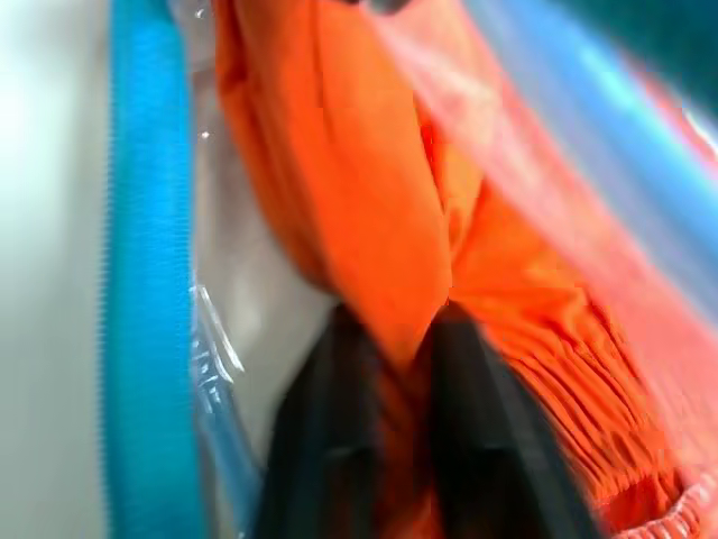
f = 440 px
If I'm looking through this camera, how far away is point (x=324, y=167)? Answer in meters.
Maybe 0.076 m.

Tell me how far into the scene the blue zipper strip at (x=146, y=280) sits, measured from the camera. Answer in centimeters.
Its depth is about 7.4 cm.

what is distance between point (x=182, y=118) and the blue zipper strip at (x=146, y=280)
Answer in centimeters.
Around 3.1 cm, point to point.

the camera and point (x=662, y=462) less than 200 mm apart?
Yes

